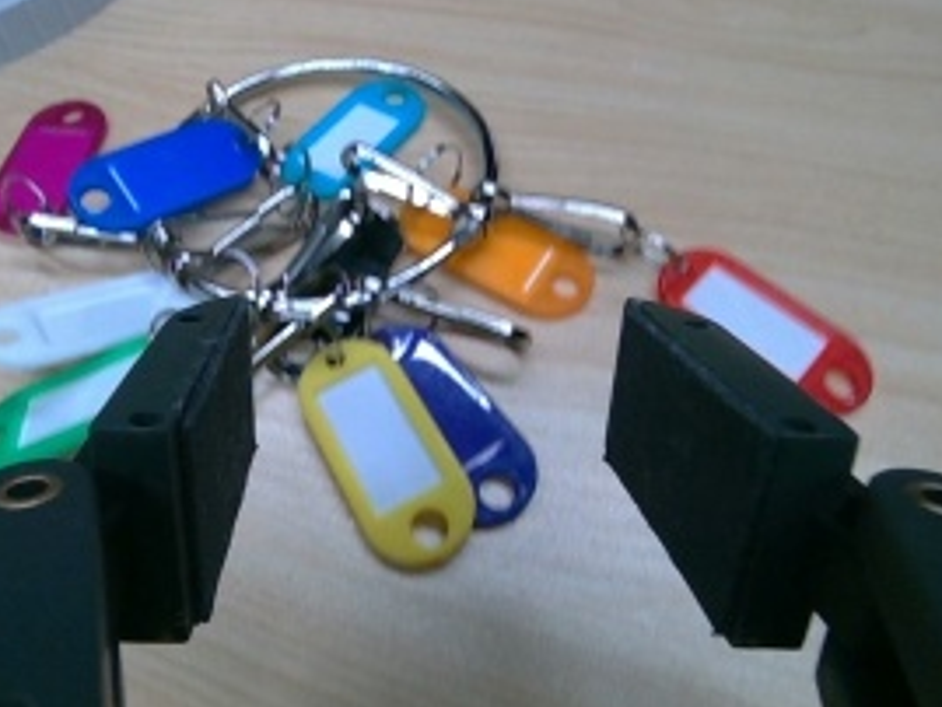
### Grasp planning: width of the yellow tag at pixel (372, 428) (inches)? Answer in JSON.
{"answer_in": 0.8}

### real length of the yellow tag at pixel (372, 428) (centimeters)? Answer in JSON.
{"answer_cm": 4.7}

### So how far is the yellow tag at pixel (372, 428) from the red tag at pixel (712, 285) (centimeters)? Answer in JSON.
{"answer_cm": 8.3}

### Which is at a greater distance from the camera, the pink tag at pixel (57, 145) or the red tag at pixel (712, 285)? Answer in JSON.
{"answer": "pink tag"}

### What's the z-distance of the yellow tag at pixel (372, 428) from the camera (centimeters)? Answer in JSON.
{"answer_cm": 14.8}

